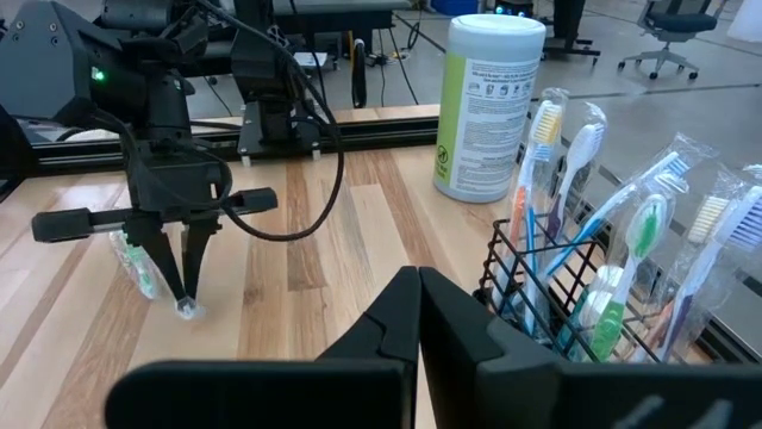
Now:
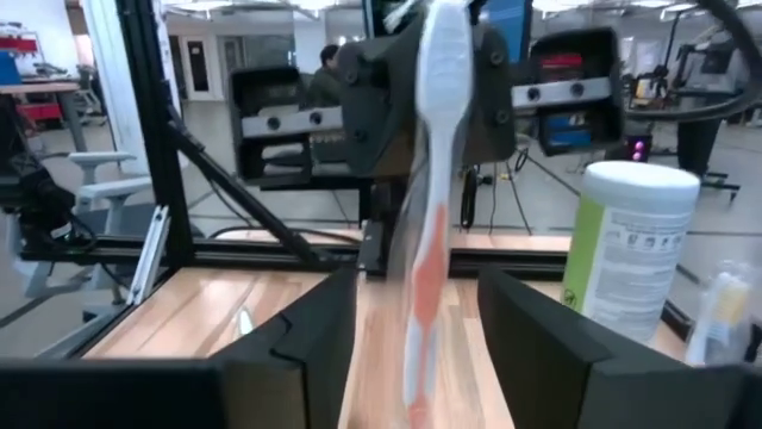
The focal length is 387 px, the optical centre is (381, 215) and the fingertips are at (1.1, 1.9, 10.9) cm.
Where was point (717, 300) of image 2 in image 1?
[538, 124]
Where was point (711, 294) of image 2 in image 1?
[535, 119]
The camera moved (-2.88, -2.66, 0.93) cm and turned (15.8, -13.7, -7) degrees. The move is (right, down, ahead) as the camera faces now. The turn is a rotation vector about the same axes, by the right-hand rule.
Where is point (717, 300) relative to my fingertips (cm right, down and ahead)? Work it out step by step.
Same point in image 1: (538, 124)
Lens distortion: small
With the camera's turn undone = (538, 124) rotated by (-15.8, 13.7, 7) degrees = (660, 256)
Shift in x = 660 - 717 = -57 px
Pixels from centre = 660 - 381 = 279 px
Depth = (focal length · move right - pixels from centre · move ahead) / shift = (387 · (-2.88) - 279 · 0.93) / (-57) = (-1114.56 - 259.47) / (-57) = -1374.03 / (-57) = 24.1 cm
Right of the camera ≈ 21.2 cm
Down from the camera ≈ 5.4 cm
From the fingertips = (right, down, depth) - fingertips = (21.2, 5.4, 24.1) - (1.1, 1.9, 10.9) = (20.1, 3.5, 13.2) cm
Would the fingertips close on that exact spot? no
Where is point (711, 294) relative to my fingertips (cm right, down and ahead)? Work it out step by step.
Same point in image 1: (535, 119)
Lens distortion: small
With the camera's turn undone = (535, 119) rotated by (-15.8, 13.7, 7) degrees = (656, 250)
Shift in x = 656 - 711 = -55 px
Pixels from centre = 656 - 381 = 275 px
Depth = (focal length · move right - pixels from centre · move ahead) / shift = (387 · (-2.88) - 275 · 0.93) / (-55) = (-1114.56 - 255.75) / (-55) = -1370.31 / (-55) = 24.9 cm
Right of the camera ≈ 21.5 cm
Down from the camera ≈ 5.2 cm
From the fingertips = (right, down, depth) - fingertips = (21.5, 5.2, 24.9) - (1.1, 1.9, 10.9) = (20.4, 3.3, 14.0) cm
Would the fingertips close on that exact spot? no
